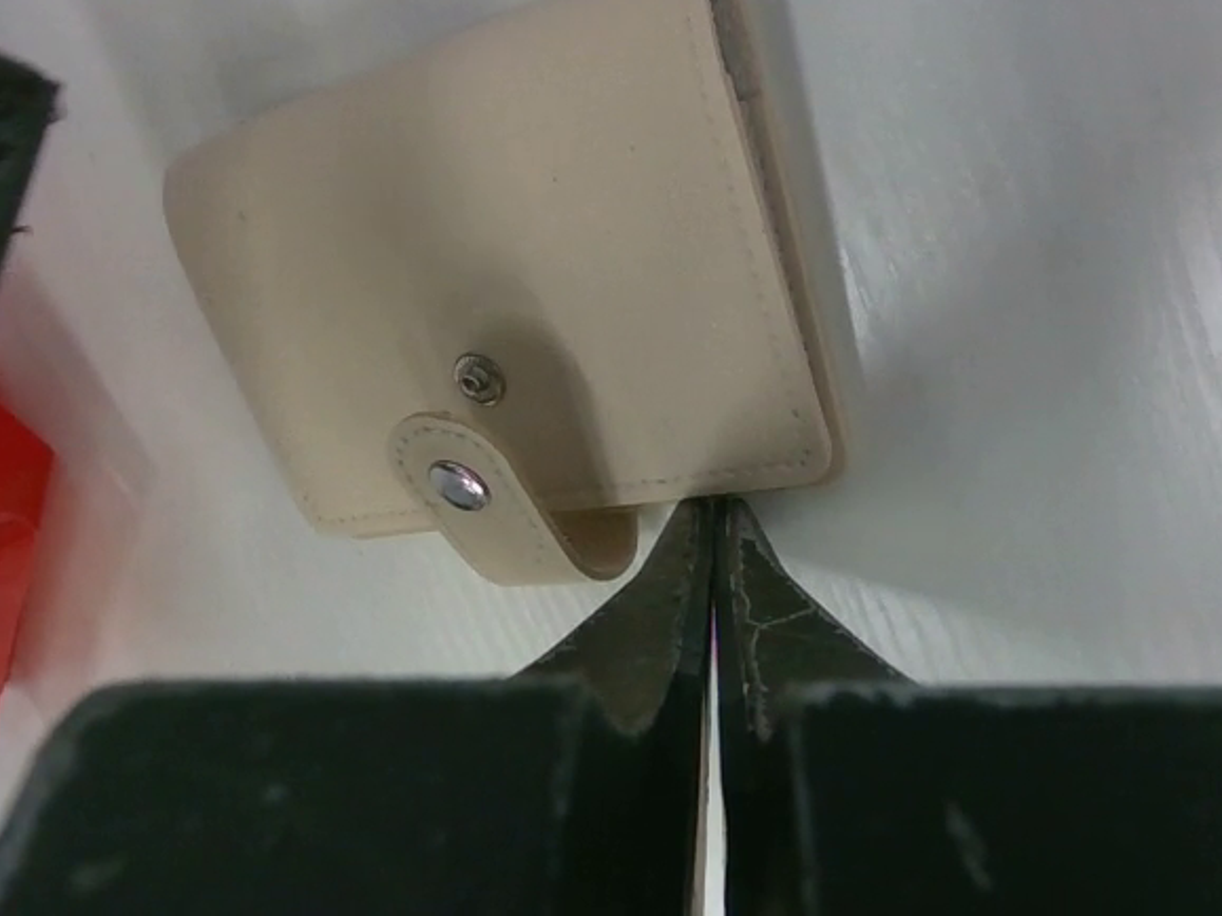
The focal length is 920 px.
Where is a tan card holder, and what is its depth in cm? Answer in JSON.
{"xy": [480, 235], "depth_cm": 13.3}
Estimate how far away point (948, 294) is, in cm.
12.7
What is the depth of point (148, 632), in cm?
22.7
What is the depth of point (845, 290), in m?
0.132
